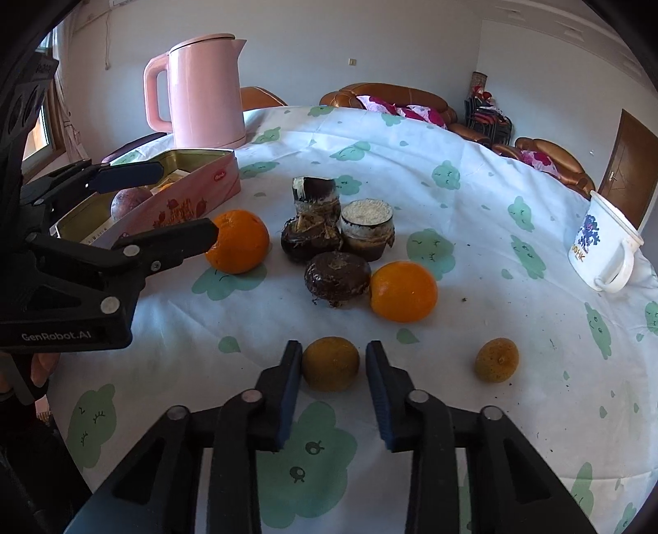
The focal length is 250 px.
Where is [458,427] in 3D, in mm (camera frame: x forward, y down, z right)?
(63, 46, 40)

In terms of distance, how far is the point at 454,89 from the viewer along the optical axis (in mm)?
2707

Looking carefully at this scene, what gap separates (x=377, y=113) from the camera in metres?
0.357

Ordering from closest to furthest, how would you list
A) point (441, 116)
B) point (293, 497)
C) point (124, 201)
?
point (293, 497) → point (124, 201) → point (441, 116)

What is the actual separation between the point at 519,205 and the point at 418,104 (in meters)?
3.053

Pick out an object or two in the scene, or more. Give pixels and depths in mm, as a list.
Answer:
- tablecloth (473, 230): 223 mm
- round purple fruit (128, 201): 170 mm
- small brown fruit (331, 362): 107 mm

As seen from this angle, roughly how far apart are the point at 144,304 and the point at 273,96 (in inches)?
57.50

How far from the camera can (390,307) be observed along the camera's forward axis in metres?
0.136

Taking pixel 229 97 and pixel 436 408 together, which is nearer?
pixel 436 408

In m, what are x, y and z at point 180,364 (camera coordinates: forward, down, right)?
(0.119, 0.046, -0.085)

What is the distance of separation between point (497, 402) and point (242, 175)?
342 millimetres

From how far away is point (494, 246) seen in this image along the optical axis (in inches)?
8.14

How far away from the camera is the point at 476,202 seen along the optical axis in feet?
0.906

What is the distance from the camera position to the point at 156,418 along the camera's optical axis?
0.095 metres

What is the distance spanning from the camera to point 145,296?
5.87 inches

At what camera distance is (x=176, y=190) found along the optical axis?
0.181 metres

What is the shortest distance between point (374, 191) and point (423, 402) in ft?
0.781

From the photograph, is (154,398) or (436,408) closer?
(436,408)
